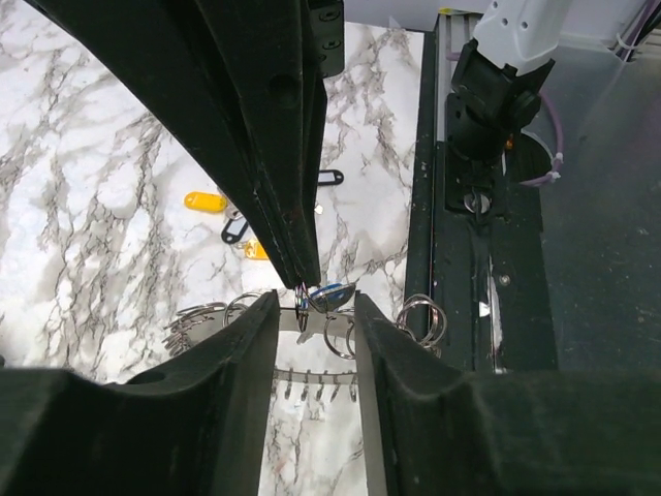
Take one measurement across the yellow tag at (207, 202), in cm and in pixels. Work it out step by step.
Actual size ≈ 4.9 cm
Opposite edges: (184, 199), (226, 205)
Apparent size = √((226 - 184)² + (205 - 199)²) = 42 px
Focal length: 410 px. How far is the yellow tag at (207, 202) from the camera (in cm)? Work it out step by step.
Distance = focal length · actual size / apparent size = 410 · 4.9 / 42 = 47.8 cm
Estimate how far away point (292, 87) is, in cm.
10.0
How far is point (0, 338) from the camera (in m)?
0.368
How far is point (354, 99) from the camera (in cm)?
55.5
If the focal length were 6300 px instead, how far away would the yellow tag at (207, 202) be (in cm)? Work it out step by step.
Distance = focal length · actual size / apparent size = 6300 · 4.9 / 42 = 735.0 cm
